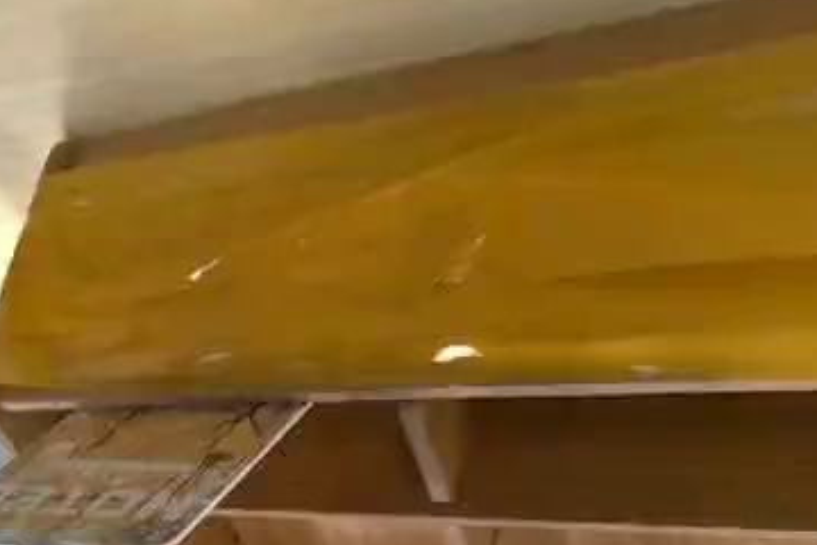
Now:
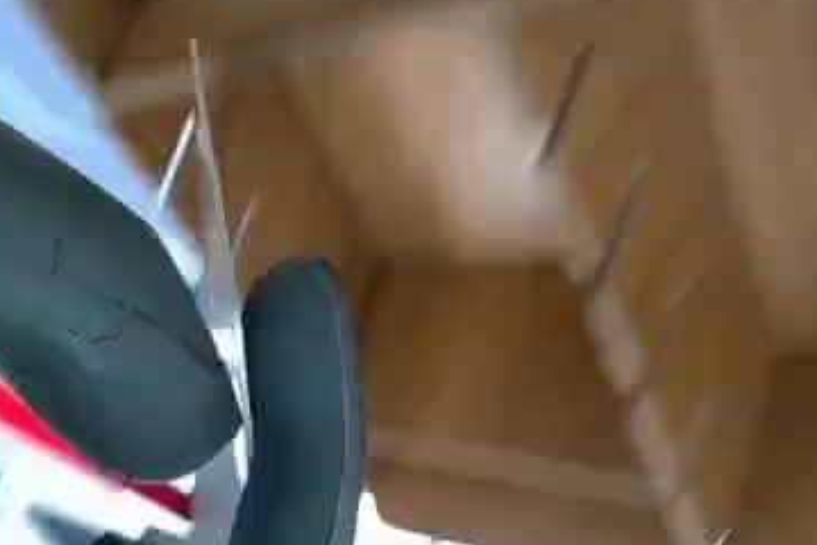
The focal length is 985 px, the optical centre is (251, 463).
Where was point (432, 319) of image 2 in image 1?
out of view
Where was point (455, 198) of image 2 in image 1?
[301, 535]
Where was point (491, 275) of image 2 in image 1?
out of view
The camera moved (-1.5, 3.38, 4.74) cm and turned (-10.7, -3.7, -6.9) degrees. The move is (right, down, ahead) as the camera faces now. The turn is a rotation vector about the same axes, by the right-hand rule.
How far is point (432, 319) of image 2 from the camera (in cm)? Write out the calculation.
Same point in image 1: out of view, so can't triangulate
Depth ≈ 24.7 cm
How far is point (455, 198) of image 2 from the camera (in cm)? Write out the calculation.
Same point in image 1: (301, 535)
Lens distortion: small
Corrected for the turn = (301, 535) rotated by (10.7, 3.7, 6.9) degrees = (367, 360)
Shift in y = 360 - 198 = 162 px
Pixels from centre = 360 - 463 = -103 px
Depth = (focal length · move down - pixels from centre · move ahead) / shift = (985 · 3.38 - (-103) · 4.74) / 162 = (3329.3 - (-488.22)) / 162 = 3817.52 / 162 = 23.6 cm
